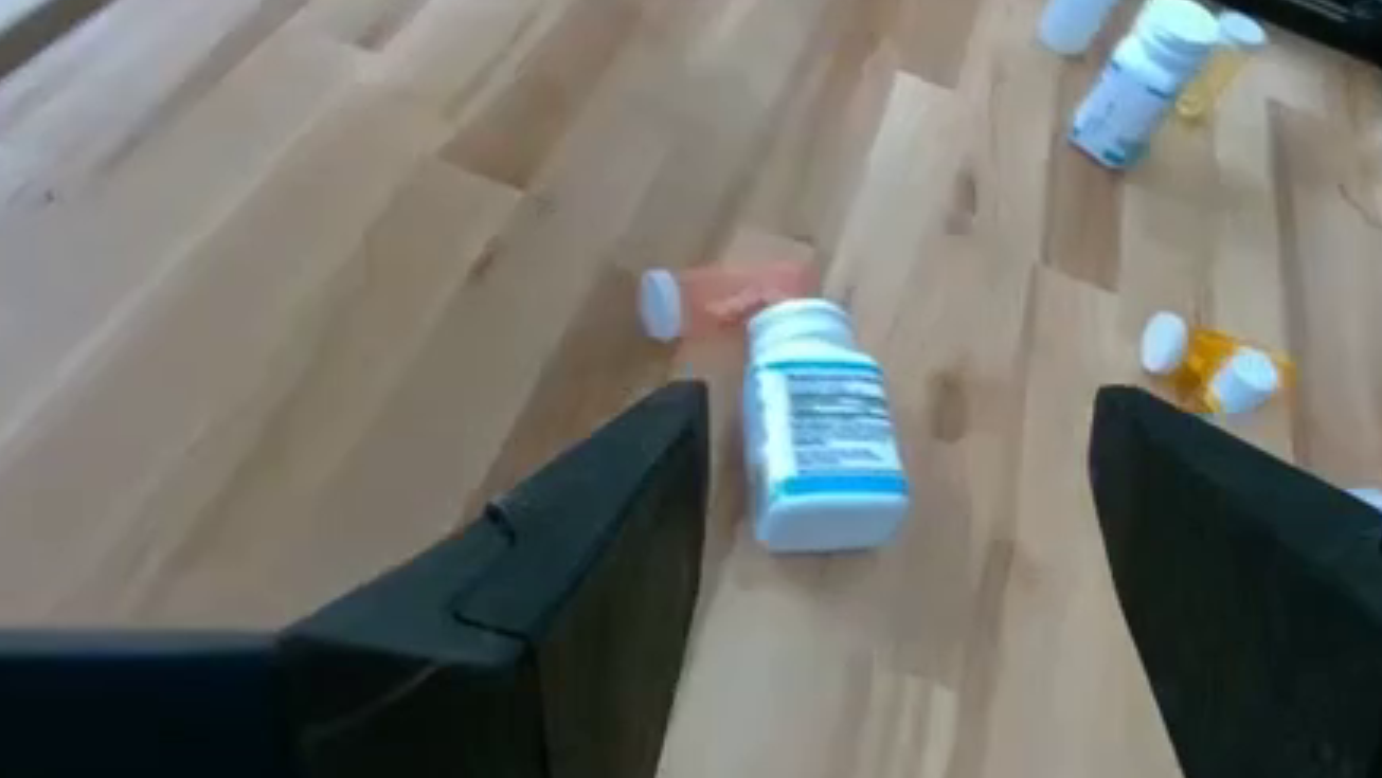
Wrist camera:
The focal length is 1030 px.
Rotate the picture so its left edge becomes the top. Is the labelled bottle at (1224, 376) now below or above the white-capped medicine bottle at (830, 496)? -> below
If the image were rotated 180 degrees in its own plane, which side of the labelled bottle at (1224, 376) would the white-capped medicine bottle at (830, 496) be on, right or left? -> right
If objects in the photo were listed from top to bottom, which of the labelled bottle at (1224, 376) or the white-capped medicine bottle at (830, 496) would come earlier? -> the labelled bottle
